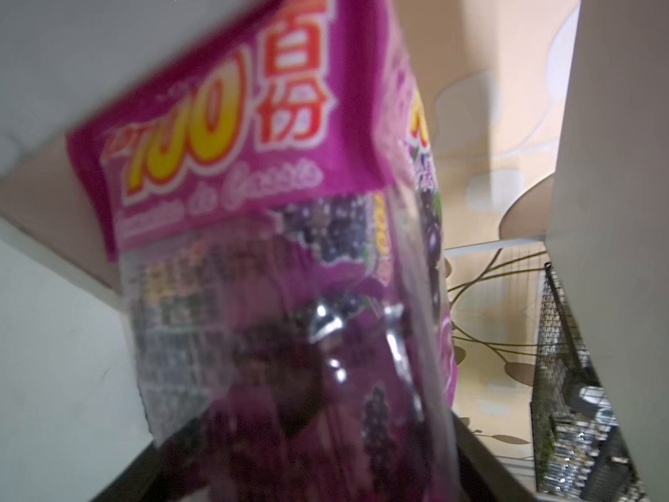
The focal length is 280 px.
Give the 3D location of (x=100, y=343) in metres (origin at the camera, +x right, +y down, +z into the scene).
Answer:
(-0.171, 0.063, 0.194)

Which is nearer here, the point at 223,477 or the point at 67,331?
the point at 223,477

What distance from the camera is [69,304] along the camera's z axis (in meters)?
0.180

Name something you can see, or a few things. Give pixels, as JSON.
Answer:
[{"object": "purple grape-print pouch", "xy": [264, 218]}]

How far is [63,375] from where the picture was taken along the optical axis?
0.565 ft

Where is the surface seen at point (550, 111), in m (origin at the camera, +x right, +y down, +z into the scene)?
(0.214, -0.130, 0.291)

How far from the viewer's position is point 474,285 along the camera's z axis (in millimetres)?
449

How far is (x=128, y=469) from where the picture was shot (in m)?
0.057

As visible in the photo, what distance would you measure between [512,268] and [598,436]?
0.653 ft

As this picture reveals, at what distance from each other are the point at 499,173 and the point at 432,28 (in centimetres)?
16.4

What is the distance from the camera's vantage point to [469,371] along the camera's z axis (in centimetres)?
59.2

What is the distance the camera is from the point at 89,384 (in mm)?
184

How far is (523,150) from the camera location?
317 mm

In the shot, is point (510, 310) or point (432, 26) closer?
point (432, 26)

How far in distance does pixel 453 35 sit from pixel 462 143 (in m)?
0.098

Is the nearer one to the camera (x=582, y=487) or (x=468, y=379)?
(x=582, y=487)

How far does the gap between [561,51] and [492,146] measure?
0.087m

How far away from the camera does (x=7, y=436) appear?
0.481 ft
